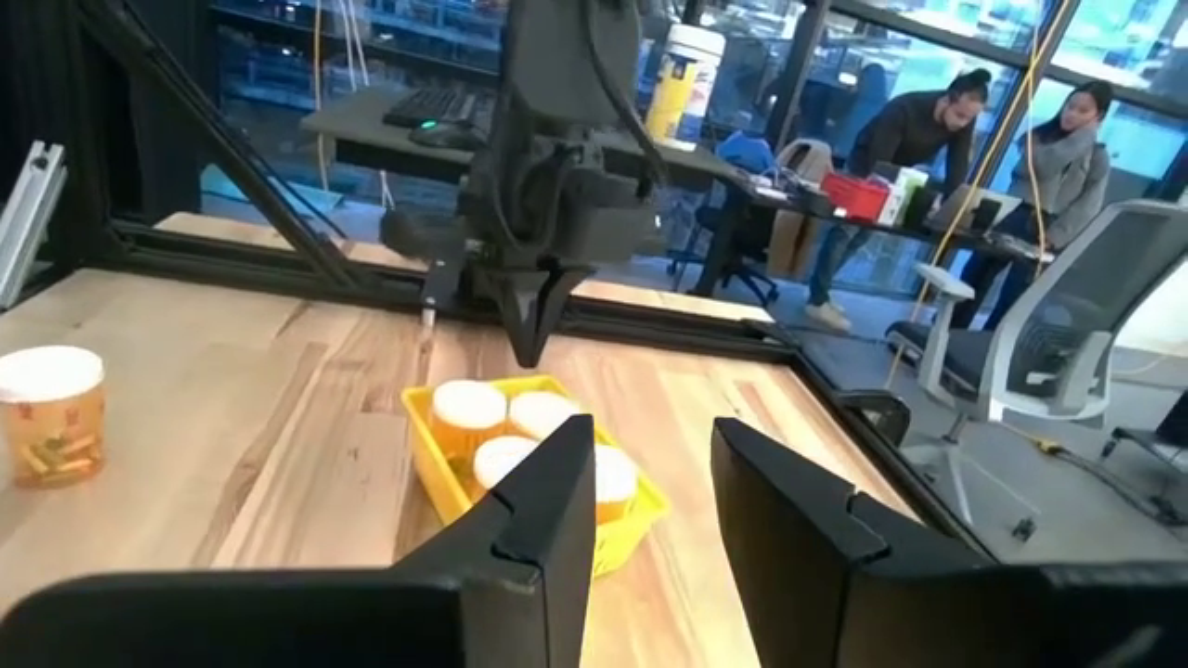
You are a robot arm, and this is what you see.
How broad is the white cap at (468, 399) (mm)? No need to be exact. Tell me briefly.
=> 43 millimeters or so.
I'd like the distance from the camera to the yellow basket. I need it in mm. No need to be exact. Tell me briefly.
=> Maybe 338 millimeters.
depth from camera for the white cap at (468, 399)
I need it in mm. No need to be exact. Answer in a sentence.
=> The depth is 370 millimeters.
